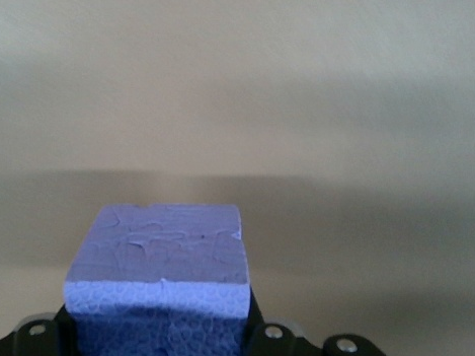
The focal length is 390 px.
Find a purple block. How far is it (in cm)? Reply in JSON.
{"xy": [157, 288], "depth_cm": 11.4}
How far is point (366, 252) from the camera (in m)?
0.269
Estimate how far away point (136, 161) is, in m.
0.249
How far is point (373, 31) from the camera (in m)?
0.234
